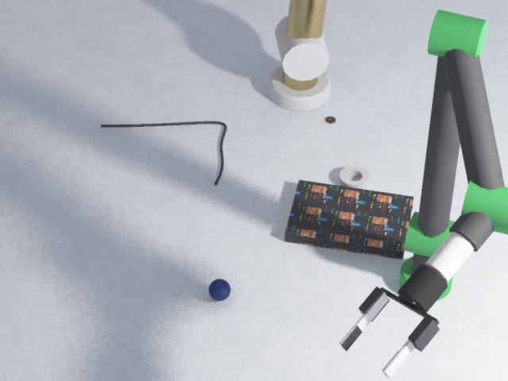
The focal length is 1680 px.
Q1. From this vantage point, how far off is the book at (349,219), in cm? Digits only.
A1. 316

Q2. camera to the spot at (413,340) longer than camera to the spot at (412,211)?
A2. no

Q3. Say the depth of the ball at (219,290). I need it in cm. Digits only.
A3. 300

